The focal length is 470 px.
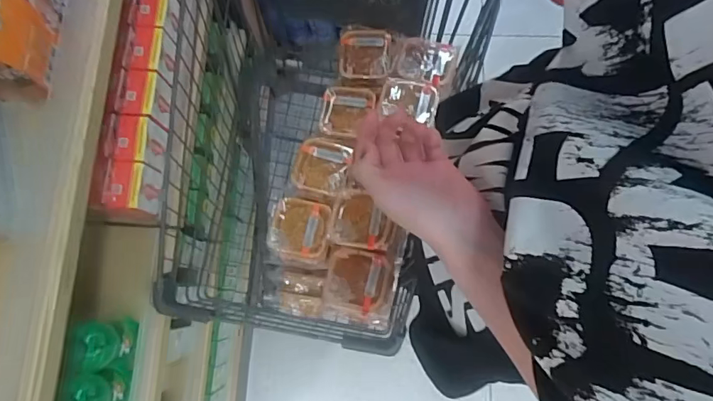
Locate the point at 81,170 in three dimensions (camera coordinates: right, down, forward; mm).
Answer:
(-300, -33, 518)

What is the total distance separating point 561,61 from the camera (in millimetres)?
369

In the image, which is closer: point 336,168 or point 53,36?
point 53,36

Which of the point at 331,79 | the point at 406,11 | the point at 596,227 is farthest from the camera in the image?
the point at 331,79

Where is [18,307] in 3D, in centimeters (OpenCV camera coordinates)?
(-34.1, 10.8, 47.8)

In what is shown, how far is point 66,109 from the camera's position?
500mm

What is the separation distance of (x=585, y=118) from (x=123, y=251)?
0.732 meters

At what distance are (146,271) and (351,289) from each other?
34.7 centimetres

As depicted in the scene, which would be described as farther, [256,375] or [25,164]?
[256,375]

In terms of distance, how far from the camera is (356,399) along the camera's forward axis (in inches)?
53.70

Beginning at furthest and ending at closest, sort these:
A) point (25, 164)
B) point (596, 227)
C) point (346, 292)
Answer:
point (346, 292) > point (25, 164) > point (596, 227)

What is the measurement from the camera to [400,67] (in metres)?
0.813

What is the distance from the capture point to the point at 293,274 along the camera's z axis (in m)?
0.828

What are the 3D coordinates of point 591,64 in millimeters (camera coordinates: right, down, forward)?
(162, -94, 327)

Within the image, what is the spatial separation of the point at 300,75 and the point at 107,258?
1.778 feet

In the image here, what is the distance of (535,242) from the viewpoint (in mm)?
269

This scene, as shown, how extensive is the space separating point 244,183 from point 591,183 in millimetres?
804

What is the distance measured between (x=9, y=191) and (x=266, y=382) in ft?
3.322

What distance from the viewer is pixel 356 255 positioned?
75.5cm

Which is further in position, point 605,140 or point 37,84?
point 37,84

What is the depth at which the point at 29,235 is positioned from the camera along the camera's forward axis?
19.32 inches

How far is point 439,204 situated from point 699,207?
18.0cm

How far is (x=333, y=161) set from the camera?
0.805 meters
